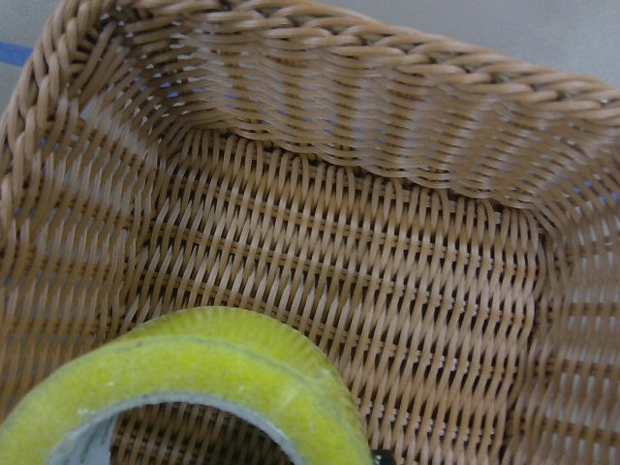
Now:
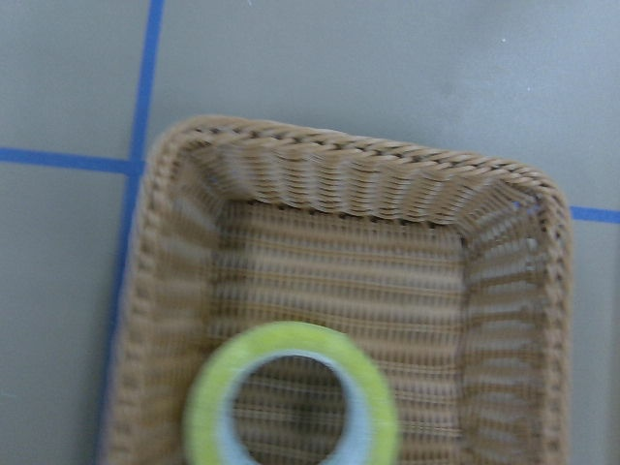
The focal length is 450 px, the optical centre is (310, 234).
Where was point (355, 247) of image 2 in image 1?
[372, 224]
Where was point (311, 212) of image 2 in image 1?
[314, 162]
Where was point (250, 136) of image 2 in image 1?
[218, 6]
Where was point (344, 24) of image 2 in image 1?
out of view
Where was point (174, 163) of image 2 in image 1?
[86, 36]
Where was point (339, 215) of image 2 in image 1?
[356, 172]
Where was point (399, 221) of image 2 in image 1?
[448, 194]
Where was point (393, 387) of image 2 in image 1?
[399, 452]
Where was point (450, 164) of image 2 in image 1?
[555, 94]
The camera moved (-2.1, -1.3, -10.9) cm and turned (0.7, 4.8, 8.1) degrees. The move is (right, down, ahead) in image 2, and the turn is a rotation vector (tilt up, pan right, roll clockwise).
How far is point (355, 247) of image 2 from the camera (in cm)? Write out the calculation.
In image 1: (372, 224)
Lens distortion: small
Without the rotation = (372, 224) rotated by (-0.7, -4.8, -8.1) degrees = (332, 224)
Parallax in x = 332 - 355 = -23 px
Pixels from centre = 332 - 310 = 22 px
Depth = (focal length * move right - pixels from centre * move ahead) / parallax = (450 * (-2.1) - 22 * (-10.9)) / (-23) = (-945 - (-239.8)) / (-23) = -705.2 / (-23) = 30.7 cm
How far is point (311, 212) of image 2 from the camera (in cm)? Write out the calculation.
In image 1: (314, 162)
Lens distortion: small
Without the rotation = (314, 162) rotated by (-0.7, -4.8, -8.1) degrees = (267, 170)
Parallax in x = 267 - 311 = -44 px
Pixels from centre = 267 - 310 = -43 px
Depth = (focal length * move right - pixels from centre * move ahead) / parallax = (450 * (-2.1) - (-43) * (-10.9)) / (-44) = (-945 - 468.7) / (-44) = -1413.7 / (-44) = 32.1 cm
